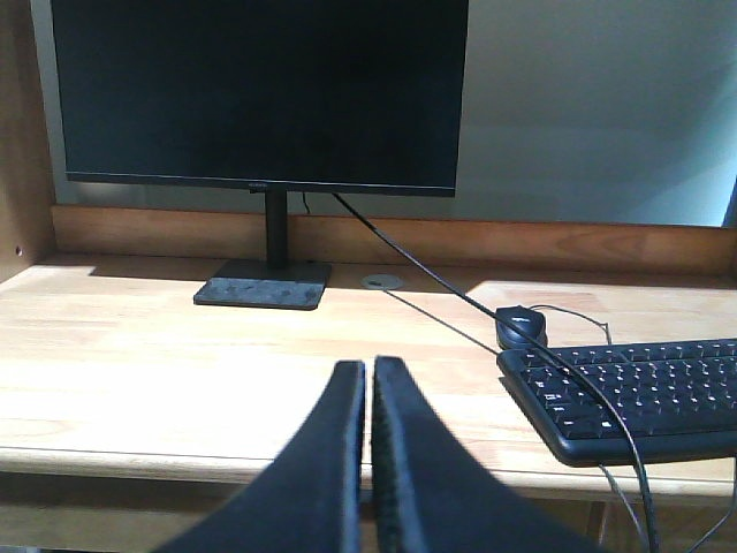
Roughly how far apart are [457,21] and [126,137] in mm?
461

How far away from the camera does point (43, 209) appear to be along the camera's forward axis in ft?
3.061

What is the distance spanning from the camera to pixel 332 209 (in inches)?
37.80

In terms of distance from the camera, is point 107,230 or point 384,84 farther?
point 107,230

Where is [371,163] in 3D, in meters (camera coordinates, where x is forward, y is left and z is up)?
(0.770, -0.002, 0.129)

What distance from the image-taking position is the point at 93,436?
508mm

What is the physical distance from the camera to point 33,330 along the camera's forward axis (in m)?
0.697

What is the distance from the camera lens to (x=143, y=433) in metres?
0.513

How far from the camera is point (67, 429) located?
0.516 metres

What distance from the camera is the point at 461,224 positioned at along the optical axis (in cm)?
95.9

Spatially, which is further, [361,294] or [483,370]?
[361,294]

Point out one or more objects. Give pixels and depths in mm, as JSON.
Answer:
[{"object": "black flat monitor", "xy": [259, 92], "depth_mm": 749}]

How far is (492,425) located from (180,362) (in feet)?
1.117

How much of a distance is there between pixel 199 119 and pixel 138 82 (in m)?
0.089

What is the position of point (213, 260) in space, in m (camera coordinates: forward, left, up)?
(0.960, 0.263, -0.004)

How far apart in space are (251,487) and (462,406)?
1.733ft

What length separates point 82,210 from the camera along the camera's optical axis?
3.148 feet

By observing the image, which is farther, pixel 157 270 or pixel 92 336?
pixel 157 270
